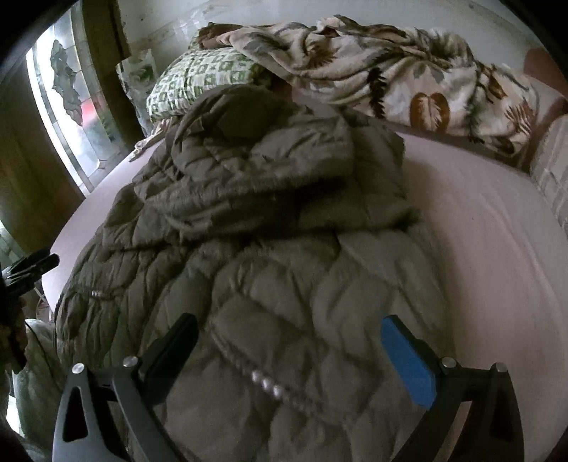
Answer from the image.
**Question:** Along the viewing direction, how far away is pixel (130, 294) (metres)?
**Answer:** 0.19 metres

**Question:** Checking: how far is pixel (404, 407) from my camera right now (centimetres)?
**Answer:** 10 centimetres

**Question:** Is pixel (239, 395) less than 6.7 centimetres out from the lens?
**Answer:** No

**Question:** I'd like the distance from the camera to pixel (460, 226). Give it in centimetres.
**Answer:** 24 centimetres

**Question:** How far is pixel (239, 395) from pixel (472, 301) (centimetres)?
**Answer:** 24 centimetres

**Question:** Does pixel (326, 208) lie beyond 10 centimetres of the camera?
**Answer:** Yes

